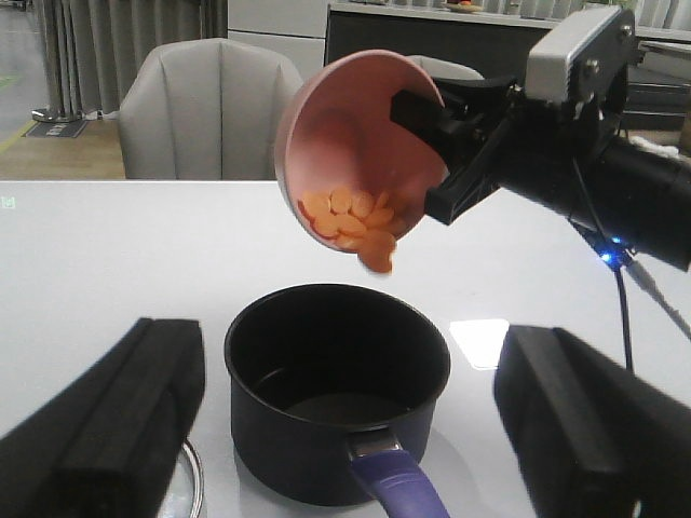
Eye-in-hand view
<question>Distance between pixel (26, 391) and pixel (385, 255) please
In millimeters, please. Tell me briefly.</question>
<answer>Straight-line distance, pixel (26, 391) to pixel (385, 255): 331 mm.</answer>
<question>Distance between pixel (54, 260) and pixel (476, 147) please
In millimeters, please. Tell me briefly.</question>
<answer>Straight-line distance, pixel (54, 260) to pixel (476, 147): 534 mm.</answer>
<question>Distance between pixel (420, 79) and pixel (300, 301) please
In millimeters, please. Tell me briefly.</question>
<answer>Straight-line distance, pixel (420, 79) to pixel (300, 301): 221 mm.</answer>
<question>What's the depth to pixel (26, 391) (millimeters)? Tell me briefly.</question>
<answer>Pixel (26, 391) is at a depth of 447 mm.</answer>
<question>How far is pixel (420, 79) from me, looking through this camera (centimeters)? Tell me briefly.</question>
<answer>Pixel (420, 79) sits 35.2 cm from the camera.</answer>
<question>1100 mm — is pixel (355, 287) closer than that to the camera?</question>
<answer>Yes</answer>
